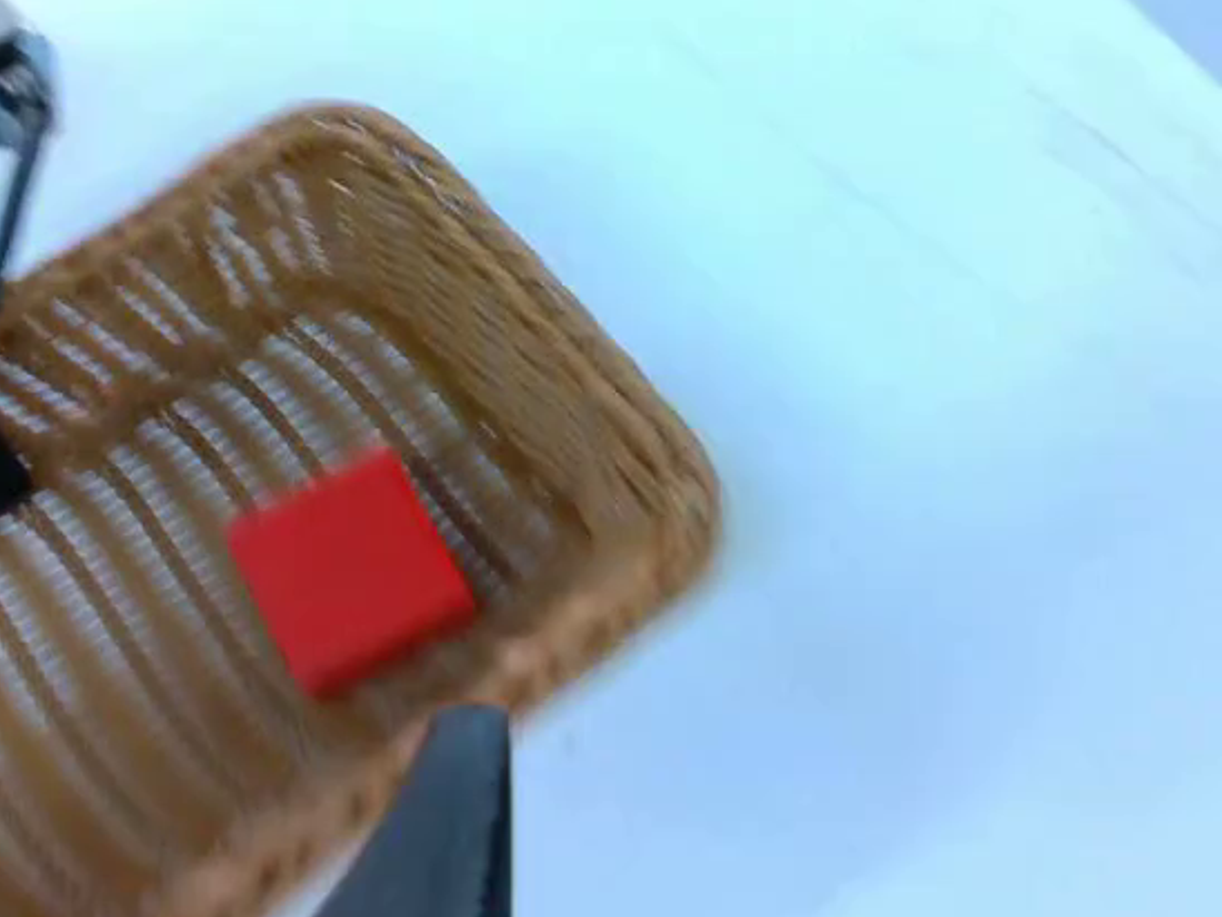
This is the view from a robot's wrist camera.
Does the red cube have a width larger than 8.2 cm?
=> no
